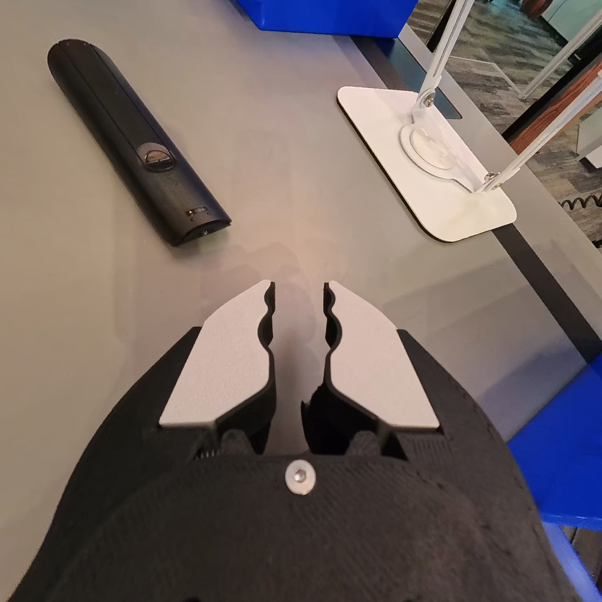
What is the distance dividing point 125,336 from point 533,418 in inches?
11.52

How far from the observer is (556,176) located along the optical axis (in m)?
2.31

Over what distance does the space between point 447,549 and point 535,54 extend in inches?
249.05

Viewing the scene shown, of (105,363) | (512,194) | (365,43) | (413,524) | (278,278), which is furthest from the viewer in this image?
(365,43)

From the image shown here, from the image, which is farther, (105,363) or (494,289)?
(494,289)

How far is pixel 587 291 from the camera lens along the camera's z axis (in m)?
0.29

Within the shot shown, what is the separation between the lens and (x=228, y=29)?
0.930 feet

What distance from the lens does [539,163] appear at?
230.8 centimetres

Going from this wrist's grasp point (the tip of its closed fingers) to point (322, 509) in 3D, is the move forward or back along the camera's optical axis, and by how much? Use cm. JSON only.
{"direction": "back", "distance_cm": 9.9}

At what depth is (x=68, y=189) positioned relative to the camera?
15.9 centimetres

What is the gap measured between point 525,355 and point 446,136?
0.928ft

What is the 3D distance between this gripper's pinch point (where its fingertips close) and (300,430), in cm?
8.3

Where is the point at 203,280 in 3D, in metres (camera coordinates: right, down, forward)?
(-0.062, -0.013, 0.162)

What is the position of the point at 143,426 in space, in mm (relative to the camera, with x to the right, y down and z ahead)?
(-38, 30, 61)

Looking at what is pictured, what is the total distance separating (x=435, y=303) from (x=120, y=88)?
0.28 metres

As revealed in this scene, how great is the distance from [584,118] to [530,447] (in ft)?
17.54

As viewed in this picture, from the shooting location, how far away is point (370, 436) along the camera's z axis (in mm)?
60

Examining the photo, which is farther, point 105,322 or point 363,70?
point 363,70

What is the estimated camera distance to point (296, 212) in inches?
8.18

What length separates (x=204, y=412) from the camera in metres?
0.07

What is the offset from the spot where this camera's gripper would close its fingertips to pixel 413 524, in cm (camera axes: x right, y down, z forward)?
(1.9, 4.7, -10.0)

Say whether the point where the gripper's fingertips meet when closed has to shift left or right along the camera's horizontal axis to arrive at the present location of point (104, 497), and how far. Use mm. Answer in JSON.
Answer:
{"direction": "left", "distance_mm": 38}

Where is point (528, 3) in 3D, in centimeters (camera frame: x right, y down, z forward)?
(400.3, -523.2, 443.8)

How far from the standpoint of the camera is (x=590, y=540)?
15.5 centimetres

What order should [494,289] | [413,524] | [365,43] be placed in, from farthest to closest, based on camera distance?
[365,43] > [494,289] > [413,524]

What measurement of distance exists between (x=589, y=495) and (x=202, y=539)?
0.523 ft

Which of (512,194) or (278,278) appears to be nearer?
(278,278)
